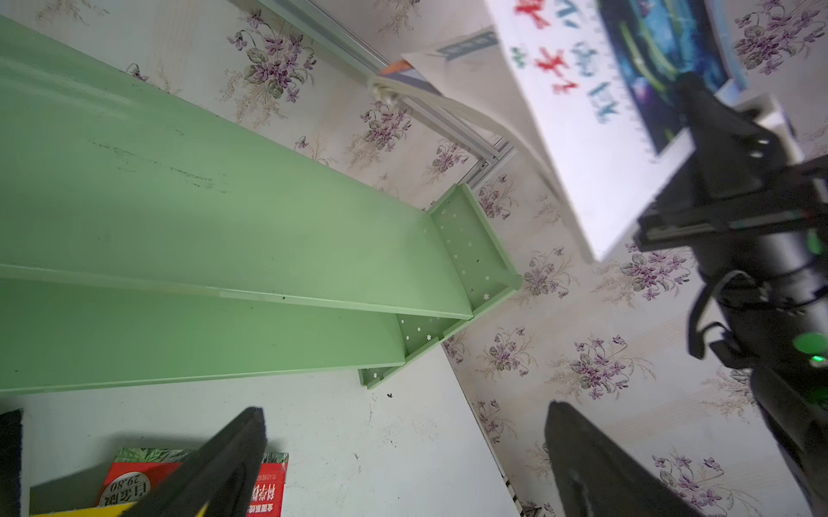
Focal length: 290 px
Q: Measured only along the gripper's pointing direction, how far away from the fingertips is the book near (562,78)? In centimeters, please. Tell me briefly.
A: 9.1 cm from the fingertips.
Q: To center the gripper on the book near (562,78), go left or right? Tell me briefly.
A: Looks like right.
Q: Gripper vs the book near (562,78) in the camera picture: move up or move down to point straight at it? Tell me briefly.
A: Move the hand up.
